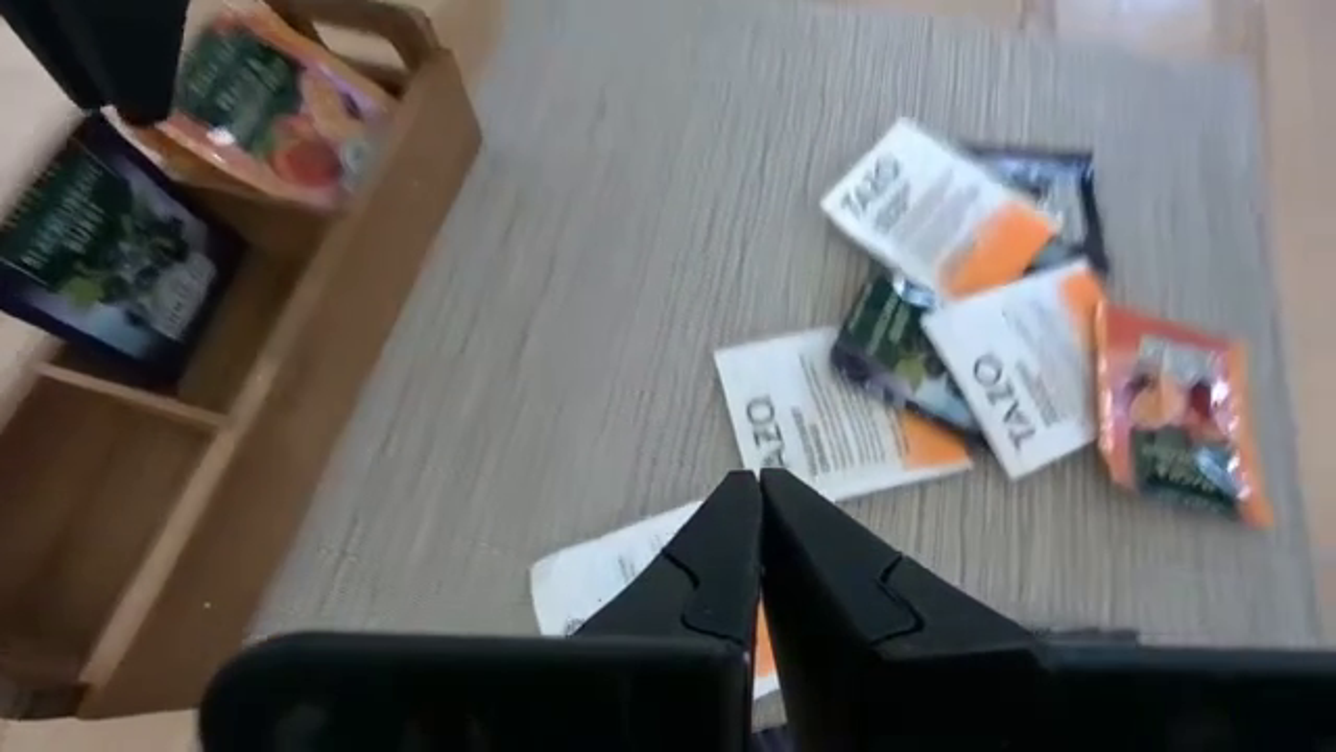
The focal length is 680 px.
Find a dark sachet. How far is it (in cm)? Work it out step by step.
Pixel: (94, 239)
Edge pixels: (68, 338), (160, 172)
Size in the image = √((160 - 68)² + (338 - 172)²) = 190 px
True size ≈ 6.1 cm
Depth = focal length × true size / size in the image = 680 × 6.1 / 190 = 21.8 cm
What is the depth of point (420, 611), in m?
0.223
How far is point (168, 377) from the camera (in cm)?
24.1
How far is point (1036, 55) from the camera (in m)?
0.327
